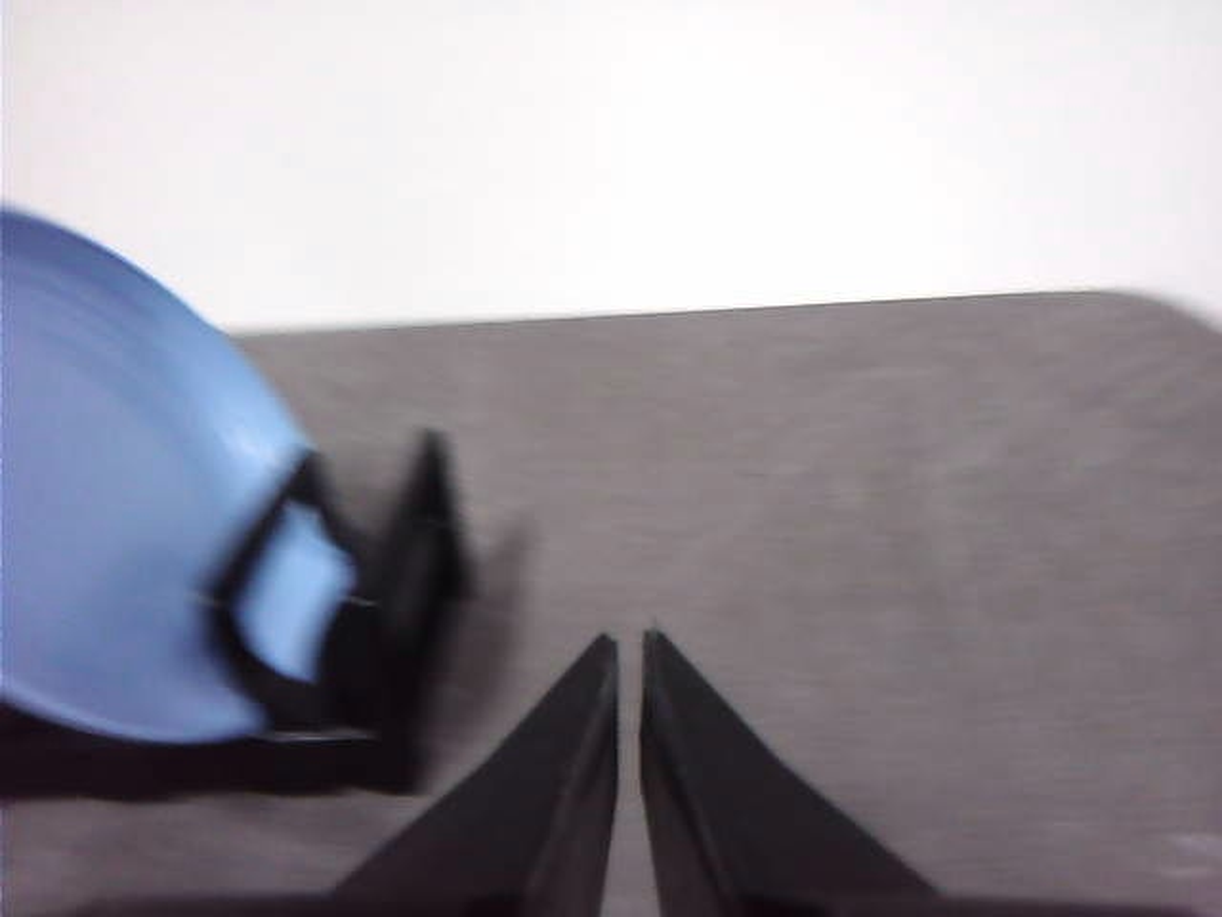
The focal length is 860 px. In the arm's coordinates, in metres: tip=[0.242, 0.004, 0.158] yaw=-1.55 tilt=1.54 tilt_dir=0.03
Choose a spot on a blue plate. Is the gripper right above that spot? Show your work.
Blue plate: pixel (149, 444)
Spot straight below the gripper: below the picture
Error right in the picture ~ -0.198 m
Error up in the picture ~ 0.222 m
Picture right, in the arm's axes = (cos(yaw), sin(yaw)) = (cos(-1.55), sin(-1.55)) = (0.021, -1.000)
Picture up, in the arm's axes = (-sin(yaw), cos(yaw)) = (1.000, 0.021)
Move = error right * picture right + error up * picture up = -0.198 * (0.021, -1.000) + 0.222 * (1.000, 0.021) = (0.218, 0.203) m
Target = tip + move = (0.242, 0.004) + (0.218, 0.203) = (0.460, 0.207) m
Length of the move = sqrt(0.218**2 + 0.203**2) = 0.298 m
Lined up (within 0.02 m)? 0.298 >= 0.02, so no
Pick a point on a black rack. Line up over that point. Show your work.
Black rack: pixel (340, 730)
Spot straight below the gripper: below the picture
Error right in the picture ~ -0.108 m
Error up in the picture ~ 0.128 m
Picture right, in the arm's axes = (cos(yaw), sin(yaw)) = (cos(-1.55), sin(-1.55)) = (0.021, -1.000)
Picture up, in the arm's axes = (-sin(yaw), cos(yaw)) = (1.000, 0.021)
Move = error right * picture right + error up * picture up = -0.108 * (0.021, -1.000) + 0.128 * (1.000, 0.021) = (0.126, 0.111) m
Target = tip + move = (0.242, 0.004) + (0.126, 0.111) = (0.368, 0.115) m
Length of the move = sqrt(0.126**2 + 0.111**2) = 0.168 m
Lined up before the move (within 0.02 m)? 0.168 >= 0.02, so no
